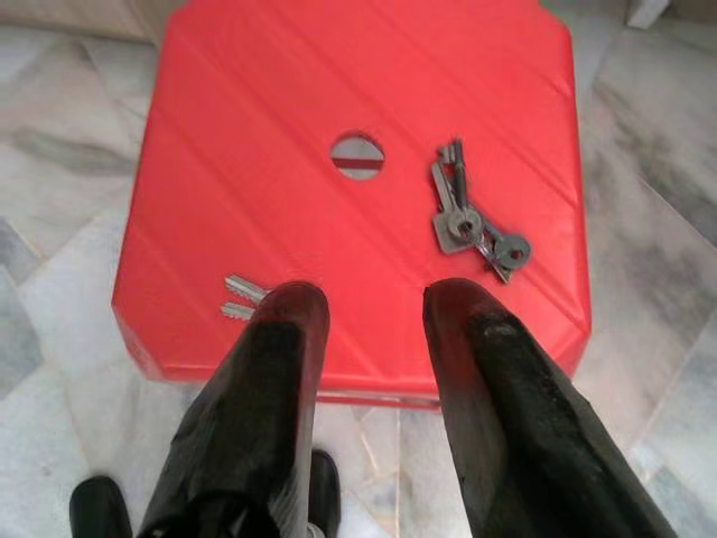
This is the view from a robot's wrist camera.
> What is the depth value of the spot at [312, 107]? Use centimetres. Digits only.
27.2
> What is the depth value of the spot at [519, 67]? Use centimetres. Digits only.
27.8
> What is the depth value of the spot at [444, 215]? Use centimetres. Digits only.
24.9
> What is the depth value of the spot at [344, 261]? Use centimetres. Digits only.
24.7
